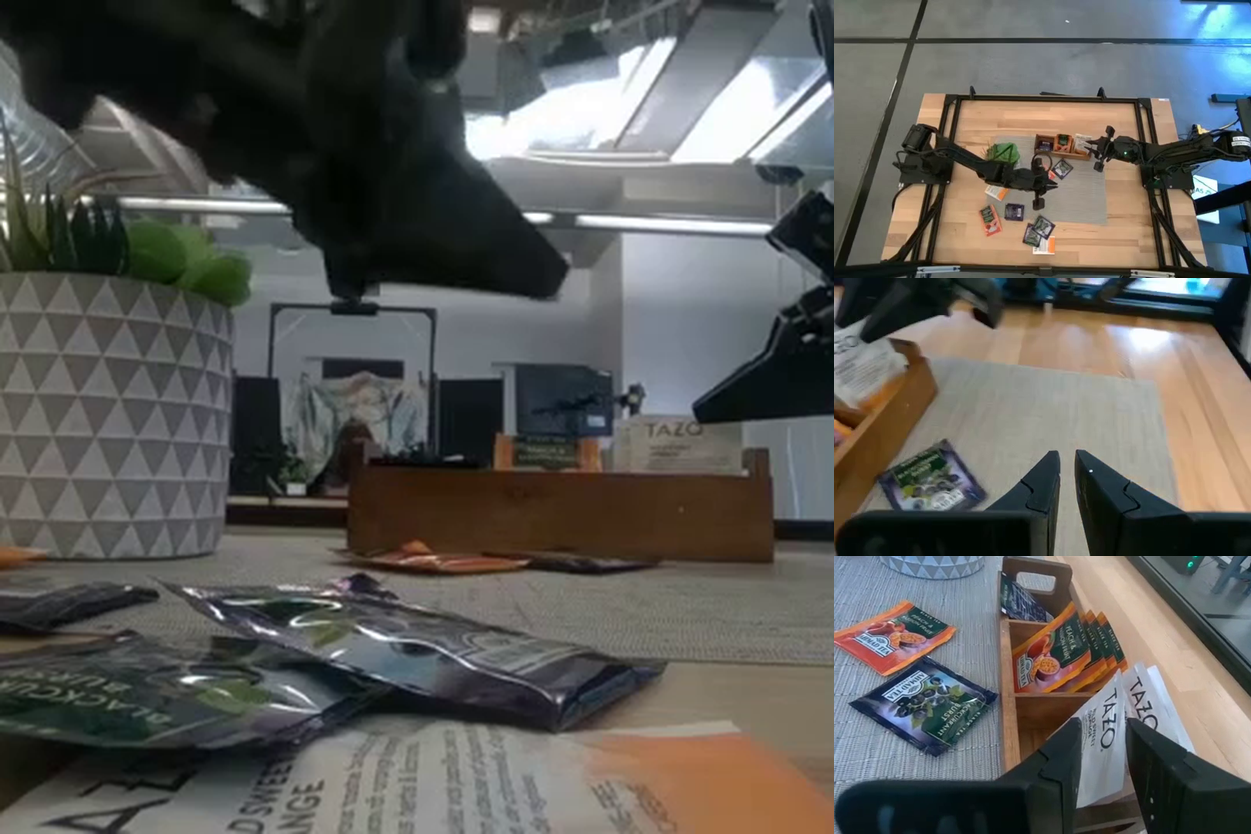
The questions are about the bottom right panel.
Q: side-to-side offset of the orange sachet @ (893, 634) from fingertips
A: 0.171 metres left
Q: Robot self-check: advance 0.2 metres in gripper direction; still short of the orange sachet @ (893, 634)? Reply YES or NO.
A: NO
